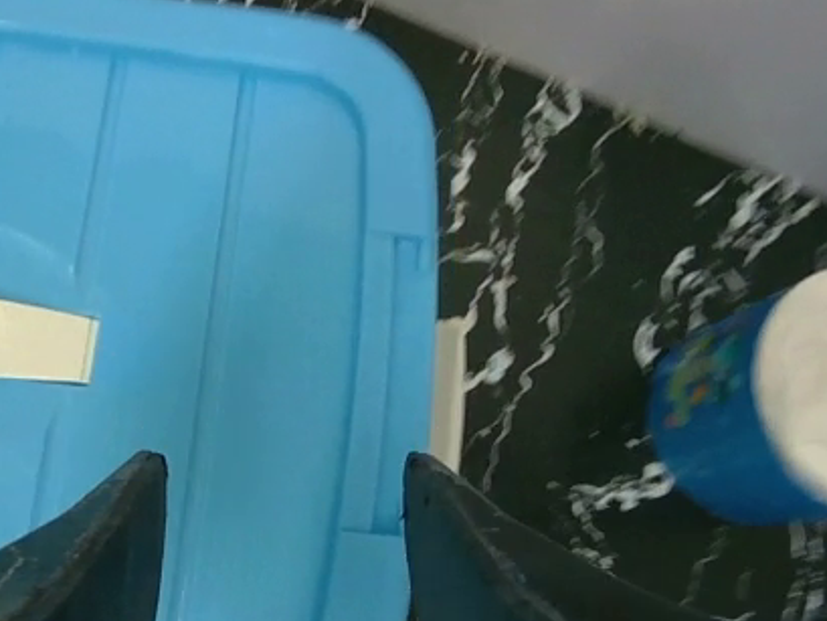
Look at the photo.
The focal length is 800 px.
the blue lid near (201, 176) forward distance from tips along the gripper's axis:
0.13 m
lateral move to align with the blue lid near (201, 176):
left 0.03 m
